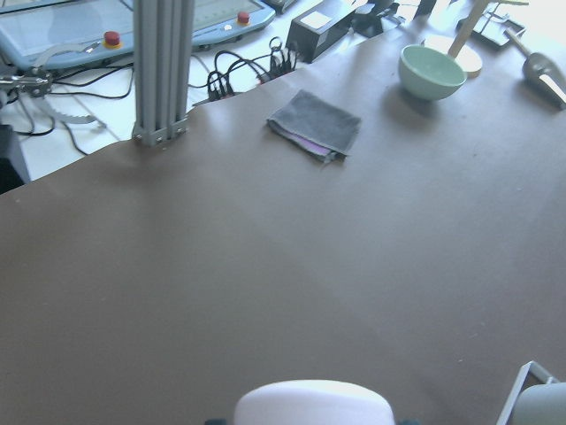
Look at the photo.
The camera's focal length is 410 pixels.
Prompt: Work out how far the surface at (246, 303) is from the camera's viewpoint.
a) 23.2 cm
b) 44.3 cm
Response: b) 44.3 cm

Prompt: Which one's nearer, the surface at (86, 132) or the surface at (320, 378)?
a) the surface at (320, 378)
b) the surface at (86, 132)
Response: a) the surface at (320, 378)

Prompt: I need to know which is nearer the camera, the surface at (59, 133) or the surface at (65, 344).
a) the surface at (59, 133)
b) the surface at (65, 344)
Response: b) the surface at (65, 344)

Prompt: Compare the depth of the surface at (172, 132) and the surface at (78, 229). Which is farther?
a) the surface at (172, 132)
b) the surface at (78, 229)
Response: a) the surface at (172, 132)

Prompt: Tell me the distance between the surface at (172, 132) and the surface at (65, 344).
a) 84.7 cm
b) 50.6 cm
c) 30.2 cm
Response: c) 30.2 cm

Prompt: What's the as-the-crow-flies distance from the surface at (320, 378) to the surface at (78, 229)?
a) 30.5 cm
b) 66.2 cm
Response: a) 30.5 cm

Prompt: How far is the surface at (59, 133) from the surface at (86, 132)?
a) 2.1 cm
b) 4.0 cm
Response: b) 4.0 cm

